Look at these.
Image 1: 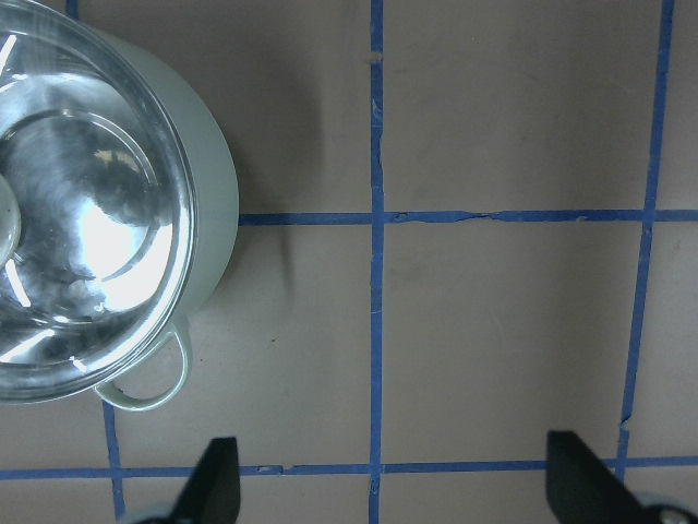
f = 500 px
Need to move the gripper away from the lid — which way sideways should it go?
right
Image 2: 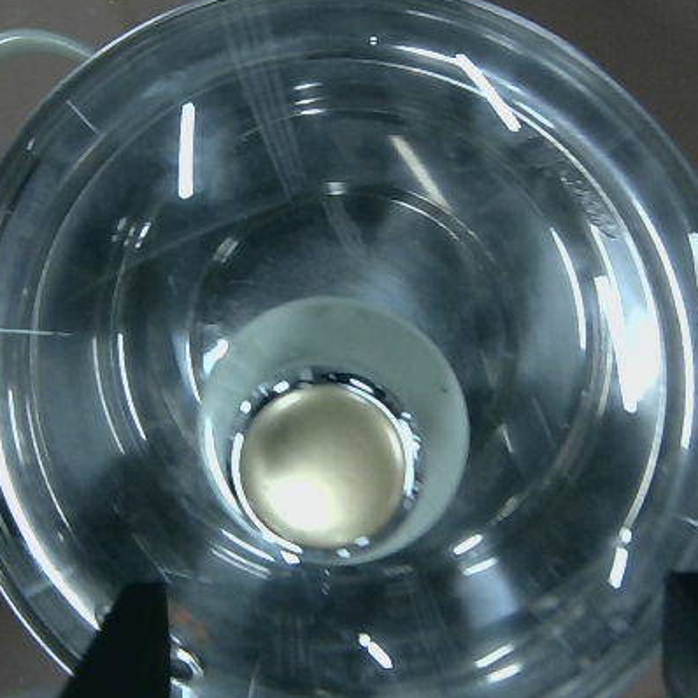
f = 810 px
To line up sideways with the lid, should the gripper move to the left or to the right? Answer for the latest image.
right
